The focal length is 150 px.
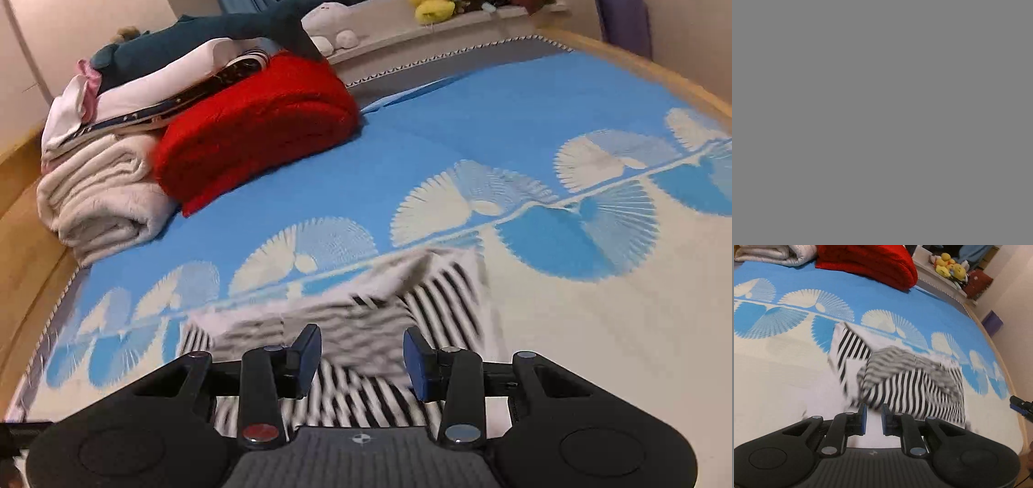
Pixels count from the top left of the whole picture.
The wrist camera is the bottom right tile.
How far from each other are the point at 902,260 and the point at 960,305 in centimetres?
97.6

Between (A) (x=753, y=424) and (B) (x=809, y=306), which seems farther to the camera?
(B) (x=809, y=306)

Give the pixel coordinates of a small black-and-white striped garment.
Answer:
[911,380]

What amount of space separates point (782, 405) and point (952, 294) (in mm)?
1625

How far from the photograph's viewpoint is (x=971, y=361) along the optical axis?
2.291 feet

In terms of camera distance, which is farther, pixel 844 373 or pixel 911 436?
pixel 844 373

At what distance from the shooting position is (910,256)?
27.50 inches

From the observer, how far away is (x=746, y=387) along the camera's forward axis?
0.704 ft

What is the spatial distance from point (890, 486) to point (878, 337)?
44.8 cm

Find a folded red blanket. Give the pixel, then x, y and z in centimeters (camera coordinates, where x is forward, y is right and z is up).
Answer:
(866, 259), at (61.1, -7.5, 53.6)

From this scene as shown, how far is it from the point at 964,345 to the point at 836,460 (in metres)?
0.873

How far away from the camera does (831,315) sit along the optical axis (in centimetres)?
44.3

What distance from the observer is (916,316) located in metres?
0.686

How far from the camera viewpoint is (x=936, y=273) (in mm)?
1144

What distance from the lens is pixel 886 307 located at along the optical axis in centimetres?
61.9

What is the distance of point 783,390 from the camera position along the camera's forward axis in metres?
0.257

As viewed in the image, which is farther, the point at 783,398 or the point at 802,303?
the point at 802,303

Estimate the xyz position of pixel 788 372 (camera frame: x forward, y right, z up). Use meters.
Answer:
(0.283, -0.207, -0.012)

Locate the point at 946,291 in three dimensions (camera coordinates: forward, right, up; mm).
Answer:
(1289, 638, 751)
